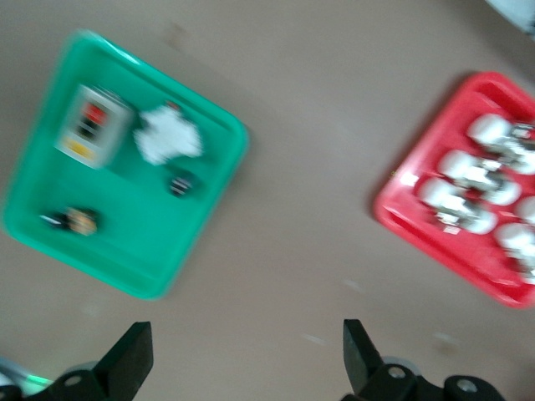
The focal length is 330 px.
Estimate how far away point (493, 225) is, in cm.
52.4
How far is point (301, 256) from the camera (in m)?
0.546
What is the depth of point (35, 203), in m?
0.508
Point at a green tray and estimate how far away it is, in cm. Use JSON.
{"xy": [149, 229], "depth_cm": 52.7}
